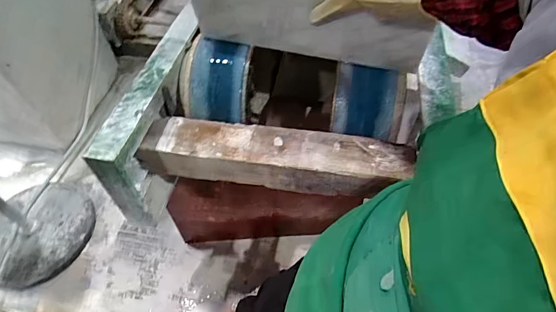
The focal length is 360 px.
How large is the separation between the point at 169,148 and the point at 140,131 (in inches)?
2.52

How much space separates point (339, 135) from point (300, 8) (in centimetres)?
25.3

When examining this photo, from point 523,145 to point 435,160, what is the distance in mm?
73

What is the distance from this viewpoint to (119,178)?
2.130ft

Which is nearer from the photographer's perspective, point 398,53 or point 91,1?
point 398,53

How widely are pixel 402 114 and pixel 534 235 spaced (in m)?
0.539

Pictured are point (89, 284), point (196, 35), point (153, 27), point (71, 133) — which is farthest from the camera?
point (153, 27)

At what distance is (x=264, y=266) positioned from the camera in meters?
1.218

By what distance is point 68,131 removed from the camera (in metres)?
1.505

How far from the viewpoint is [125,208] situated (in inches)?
29.17

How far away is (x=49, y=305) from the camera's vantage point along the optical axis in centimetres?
116.4

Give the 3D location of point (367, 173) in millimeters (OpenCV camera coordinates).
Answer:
(167, 34, 672)

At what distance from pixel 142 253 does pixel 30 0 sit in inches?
41.56

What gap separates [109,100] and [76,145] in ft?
1.458

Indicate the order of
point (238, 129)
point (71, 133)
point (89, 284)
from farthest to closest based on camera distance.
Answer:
point (71, 133), point (89, 284), point (238, 129)

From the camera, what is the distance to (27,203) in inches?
53.57

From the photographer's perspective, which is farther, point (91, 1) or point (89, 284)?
point (91, 1)

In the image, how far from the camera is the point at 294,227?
1240 mm

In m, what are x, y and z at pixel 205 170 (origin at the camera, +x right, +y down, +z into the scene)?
(-0.151, 0.031, 0.749)

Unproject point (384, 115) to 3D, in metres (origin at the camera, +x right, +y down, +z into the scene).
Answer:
(0.212, -0.080, 0.717)

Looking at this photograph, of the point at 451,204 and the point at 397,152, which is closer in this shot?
the point at 451,204

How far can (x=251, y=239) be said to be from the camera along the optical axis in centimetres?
130.2

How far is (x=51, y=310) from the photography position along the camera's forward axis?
115.3 centimetres
